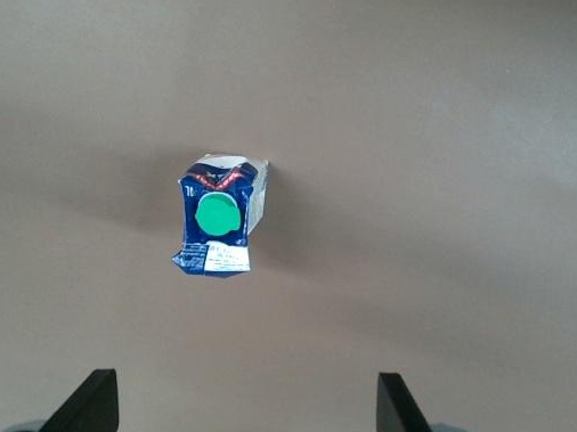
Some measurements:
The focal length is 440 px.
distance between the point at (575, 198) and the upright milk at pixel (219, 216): 17.6 inches
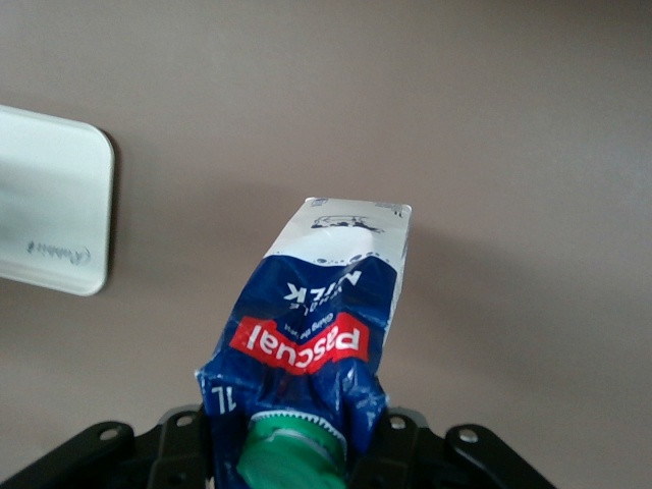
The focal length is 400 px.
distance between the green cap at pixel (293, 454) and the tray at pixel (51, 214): 21.3 inches
